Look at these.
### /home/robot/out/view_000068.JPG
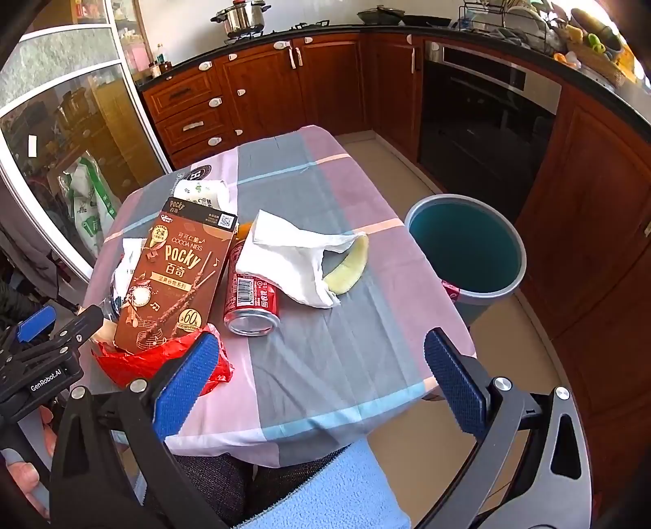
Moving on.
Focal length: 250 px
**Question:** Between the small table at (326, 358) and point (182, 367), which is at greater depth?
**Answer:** the small table at (326, 358)

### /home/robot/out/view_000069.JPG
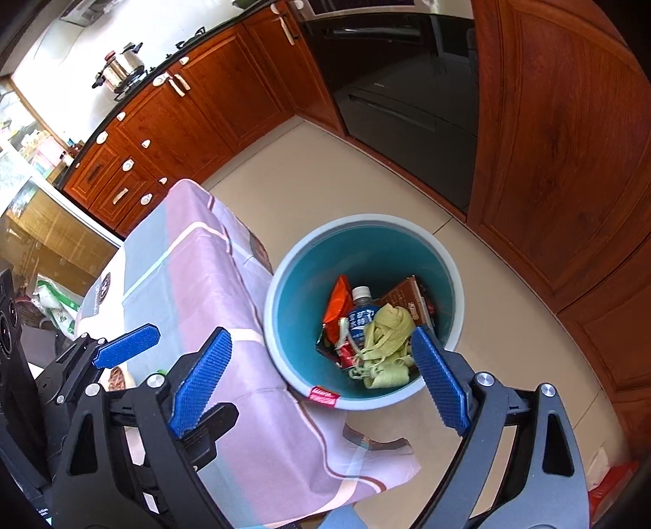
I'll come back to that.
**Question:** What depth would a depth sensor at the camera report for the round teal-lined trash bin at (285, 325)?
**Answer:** ~331 millimetres

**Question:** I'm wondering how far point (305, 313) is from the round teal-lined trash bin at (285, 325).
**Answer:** ~65 millimetres

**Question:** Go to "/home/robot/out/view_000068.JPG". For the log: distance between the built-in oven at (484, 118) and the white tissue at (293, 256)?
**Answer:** ~770 millimetres

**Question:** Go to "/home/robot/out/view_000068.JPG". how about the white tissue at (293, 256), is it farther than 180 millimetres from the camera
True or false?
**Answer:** true

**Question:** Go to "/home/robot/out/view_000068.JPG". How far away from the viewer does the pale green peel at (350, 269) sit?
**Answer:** ~292 millimetres

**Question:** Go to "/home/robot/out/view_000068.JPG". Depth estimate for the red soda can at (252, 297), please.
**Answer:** ~228 millimetres

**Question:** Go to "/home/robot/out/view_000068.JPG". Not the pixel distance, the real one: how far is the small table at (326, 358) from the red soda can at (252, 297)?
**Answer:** ~93 millimetres

